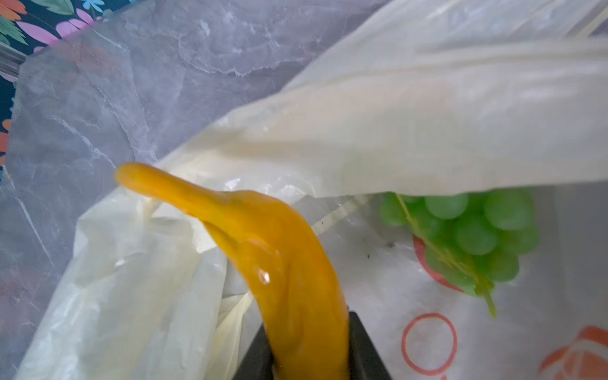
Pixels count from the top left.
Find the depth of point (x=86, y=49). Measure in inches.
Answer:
approximately 13.1 inches
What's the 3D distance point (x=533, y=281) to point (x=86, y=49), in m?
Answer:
approximately 0.535 meters
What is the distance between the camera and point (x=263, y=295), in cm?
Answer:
approximately 7.1 centimeters
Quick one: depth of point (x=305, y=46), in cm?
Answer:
approximately 21.7 centimeters
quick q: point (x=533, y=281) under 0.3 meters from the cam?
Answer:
yes
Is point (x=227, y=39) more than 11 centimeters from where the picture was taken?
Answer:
yes
